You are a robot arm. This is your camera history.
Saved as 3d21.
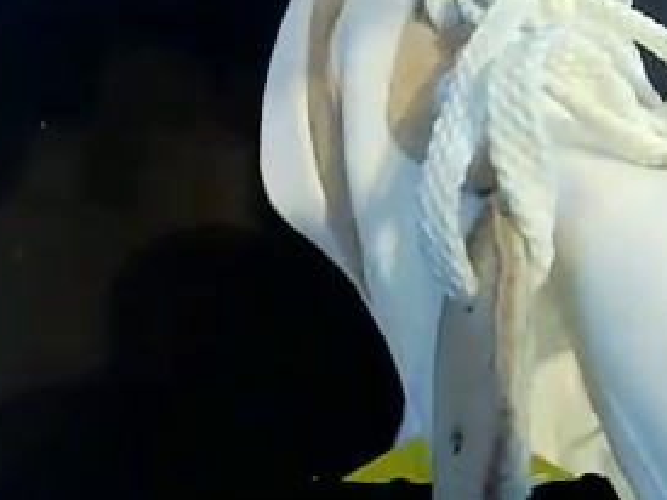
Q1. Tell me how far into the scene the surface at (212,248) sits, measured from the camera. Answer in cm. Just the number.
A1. 17.5

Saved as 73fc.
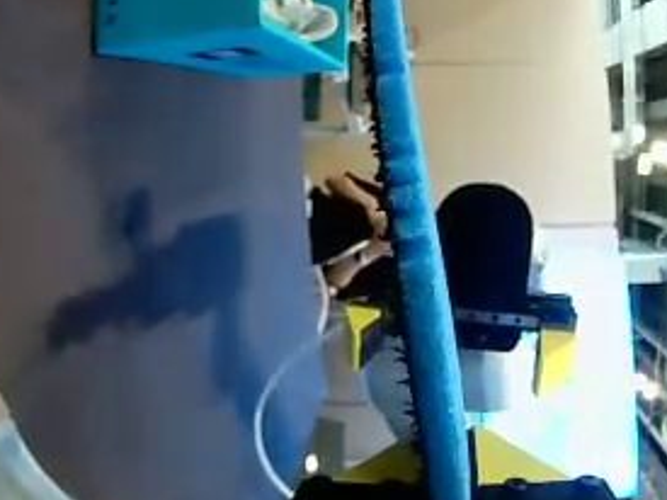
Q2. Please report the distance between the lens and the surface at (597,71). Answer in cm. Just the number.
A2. 217.5

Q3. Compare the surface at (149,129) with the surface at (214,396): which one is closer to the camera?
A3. surface at (149,129)

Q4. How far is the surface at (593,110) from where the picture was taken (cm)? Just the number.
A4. 218.5

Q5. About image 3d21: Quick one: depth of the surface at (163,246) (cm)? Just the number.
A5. 17.4

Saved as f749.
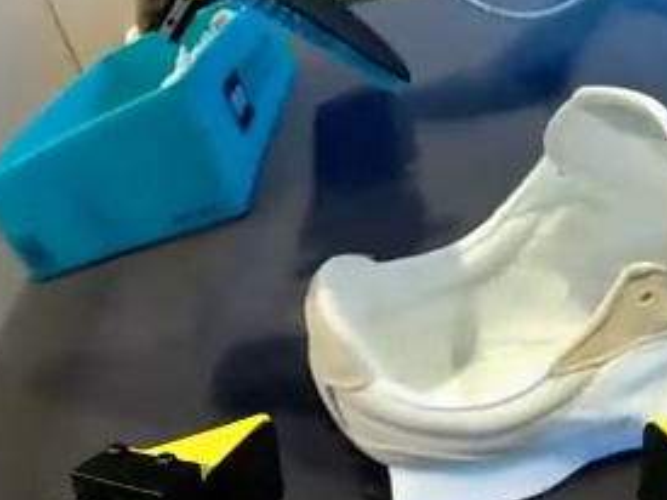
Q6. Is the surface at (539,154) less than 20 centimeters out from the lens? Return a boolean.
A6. false

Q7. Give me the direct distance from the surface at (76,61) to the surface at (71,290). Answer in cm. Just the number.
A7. 218.9

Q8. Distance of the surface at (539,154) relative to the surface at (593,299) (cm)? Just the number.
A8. 21.6

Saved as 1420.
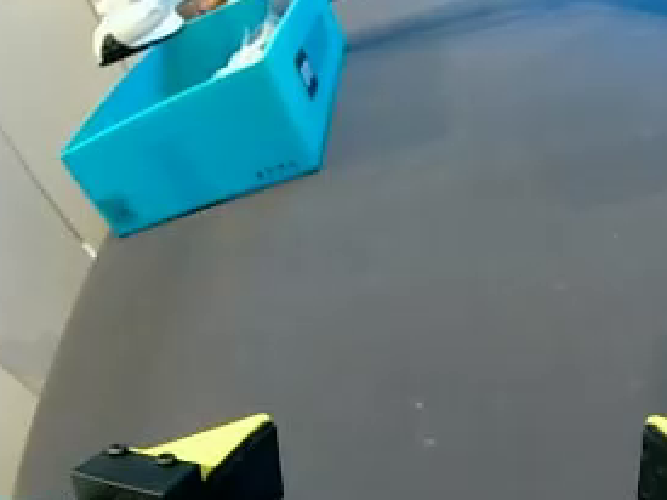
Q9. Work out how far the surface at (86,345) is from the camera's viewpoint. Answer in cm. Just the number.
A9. 51.9

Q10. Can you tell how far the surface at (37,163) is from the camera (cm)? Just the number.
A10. 186.7

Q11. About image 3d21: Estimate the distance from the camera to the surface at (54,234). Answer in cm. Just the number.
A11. 17.1

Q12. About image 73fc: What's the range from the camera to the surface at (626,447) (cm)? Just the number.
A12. 171.3

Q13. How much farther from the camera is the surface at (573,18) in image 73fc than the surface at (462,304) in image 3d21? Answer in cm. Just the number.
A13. 210.0

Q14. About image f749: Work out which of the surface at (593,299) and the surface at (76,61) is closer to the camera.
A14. surface at (593,299)

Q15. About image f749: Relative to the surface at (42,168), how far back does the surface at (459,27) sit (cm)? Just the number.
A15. 23.1

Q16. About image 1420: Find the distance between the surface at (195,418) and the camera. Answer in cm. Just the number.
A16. 38.3

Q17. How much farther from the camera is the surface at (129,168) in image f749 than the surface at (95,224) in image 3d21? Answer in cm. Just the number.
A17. 26.3

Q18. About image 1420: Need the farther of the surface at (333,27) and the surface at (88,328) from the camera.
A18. surface at (333,27)

